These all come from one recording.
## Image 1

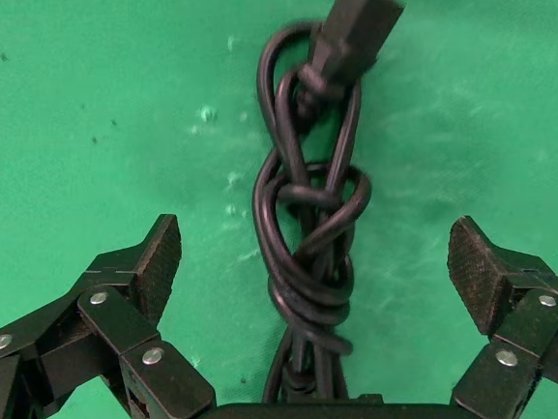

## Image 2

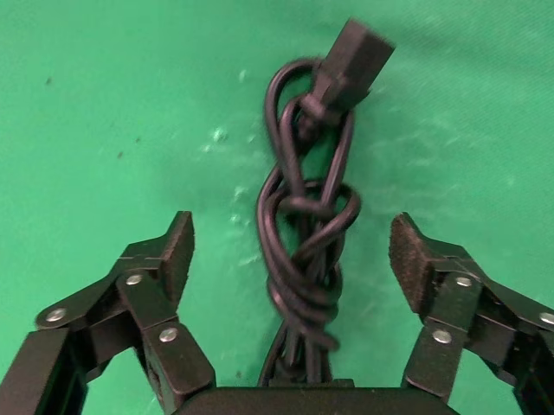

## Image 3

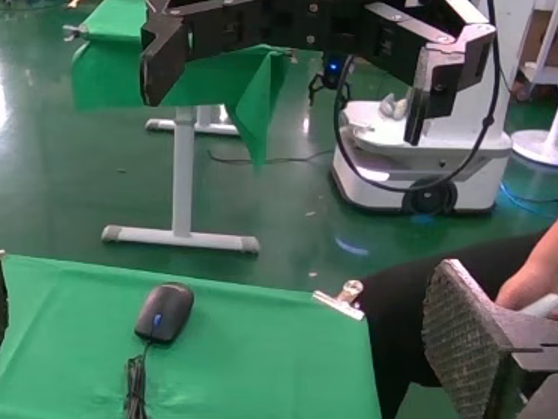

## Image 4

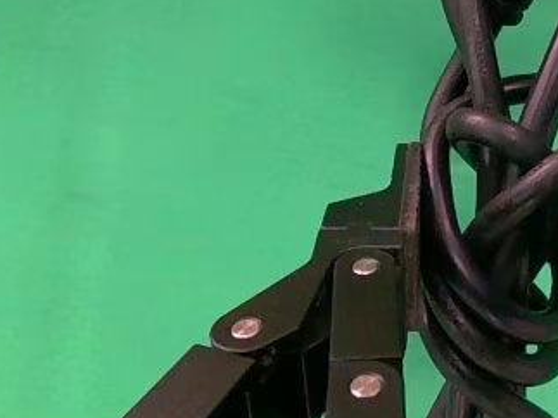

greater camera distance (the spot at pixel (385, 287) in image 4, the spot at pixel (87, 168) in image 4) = the spot at pixel (87, 168) in image 4
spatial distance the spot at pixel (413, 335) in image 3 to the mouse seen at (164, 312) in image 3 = 14 inches
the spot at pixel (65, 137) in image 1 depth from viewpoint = 7 inches
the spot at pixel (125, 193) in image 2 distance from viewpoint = 7 inches
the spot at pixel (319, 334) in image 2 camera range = 6 inches
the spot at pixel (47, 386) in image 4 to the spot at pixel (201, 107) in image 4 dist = 5 inches
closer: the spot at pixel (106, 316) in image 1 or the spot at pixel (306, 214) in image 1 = the spot at pixel (106, 316) in image 1
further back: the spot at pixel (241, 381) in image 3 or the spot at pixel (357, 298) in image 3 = the spot at pixel (357, 298) in image 3
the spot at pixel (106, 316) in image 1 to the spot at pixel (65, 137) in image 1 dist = 4 inches
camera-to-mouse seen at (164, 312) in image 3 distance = 35 inches
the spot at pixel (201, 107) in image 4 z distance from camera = 10 inches
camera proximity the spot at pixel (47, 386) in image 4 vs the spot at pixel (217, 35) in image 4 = the spot at pixel (217, 35) in image 4
